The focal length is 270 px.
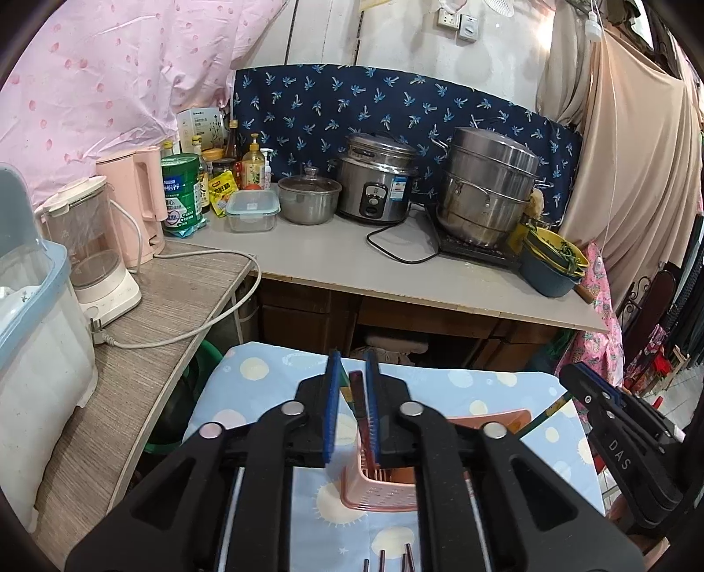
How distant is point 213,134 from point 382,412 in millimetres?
1100

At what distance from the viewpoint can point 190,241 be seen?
61.4 cm

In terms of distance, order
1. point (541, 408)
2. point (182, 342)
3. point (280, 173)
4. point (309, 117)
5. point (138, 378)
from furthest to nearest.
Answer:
point (280, 173)
point (309, 117)
point (541, 408)
point (182, 342)
point (138, 378)

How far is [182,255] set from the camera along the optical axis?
50.8 cm

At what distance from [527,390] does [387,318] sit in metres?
0.42

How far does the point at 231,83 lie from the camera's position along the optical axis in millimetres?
785

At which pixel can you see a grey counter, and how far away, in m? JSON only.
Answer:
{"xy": [396, 273], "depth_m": 0.628}

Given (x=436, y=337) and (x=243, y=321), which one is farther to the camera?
(x=436, y=337)

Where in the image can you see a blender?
[92,255]

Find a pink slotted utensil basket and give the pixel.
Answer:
(387,474)

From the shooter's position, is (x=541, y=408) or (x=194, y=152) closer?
(x=541, y=408)

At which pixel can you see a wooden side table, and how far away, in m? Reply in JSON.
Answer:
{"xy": [145, 334], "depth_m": 0.327}

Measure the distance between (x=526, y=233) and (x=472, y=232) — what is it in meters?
0.23

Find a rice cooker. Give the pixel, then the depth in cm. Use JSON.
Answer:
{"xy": [374, 185], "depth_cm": 73.7}

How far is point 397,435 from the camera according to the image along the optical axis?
0.07m

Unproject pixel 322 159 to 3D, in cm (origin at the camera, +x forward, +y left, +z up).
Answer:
(100.1, 12.2, 50.3)

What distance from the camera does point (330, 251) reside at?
2.184 ft

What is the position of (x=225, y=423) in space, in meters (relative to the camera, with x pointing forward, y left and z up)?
(0.312, 0.177, -0.193)

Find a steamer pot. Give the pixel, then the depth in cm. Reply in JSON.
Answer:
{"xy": [489, 185], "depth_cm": 61.6}

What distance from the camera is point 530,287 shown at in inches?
27.22

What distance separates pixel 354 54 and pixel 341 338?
3.599 ft

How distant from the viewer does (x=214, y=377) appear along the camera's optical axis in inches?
14.70

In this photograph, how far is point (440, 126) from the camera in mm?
847
